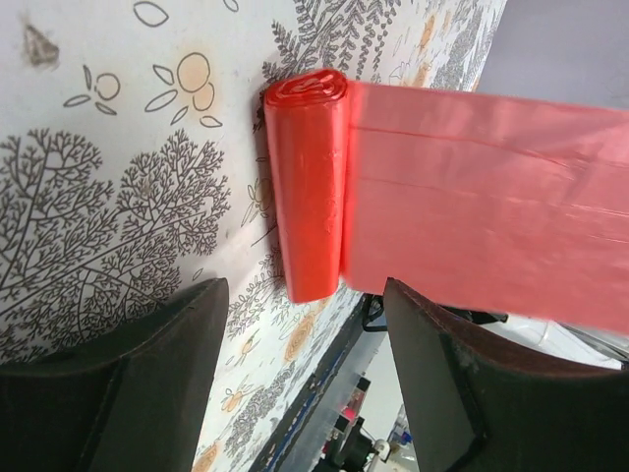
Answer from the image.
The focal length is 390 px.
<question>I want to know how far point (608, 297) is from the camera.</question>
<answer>about 7.1 inches</answer>
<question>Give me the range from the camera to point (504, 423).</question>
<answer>about 2.4 inches</answer>
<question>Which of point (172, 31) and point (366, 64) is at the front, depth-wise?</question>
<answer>point (172, 31)</answer>
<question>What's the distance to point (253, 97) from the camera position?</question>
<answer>about 4.8 inches</answer>
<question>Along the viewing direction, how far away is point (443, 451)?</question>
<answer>about 3.4 inches</answer>
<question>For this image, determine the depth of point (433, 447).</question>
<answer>about 3.7 inches</answer>
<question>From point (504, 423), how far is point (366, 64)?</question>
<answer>about 6.7 inches</answer>
